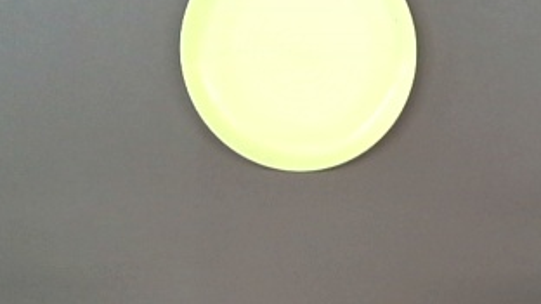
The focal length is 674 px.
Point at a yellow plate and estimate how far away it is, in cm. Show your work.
Location: (297, 47)
Endpoints: (181, 51), (417, 51)
Size in the image = 417 - 181 = 236 px
True size: about 18.8 cm
Distance from the camera = focal length * true size / size in the image = 674 * 18.8 / 236 = 53.7 cm
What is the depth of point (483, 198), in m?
0.578
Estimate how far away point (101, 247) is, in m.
0.589
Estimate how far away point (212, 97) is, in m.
0.548
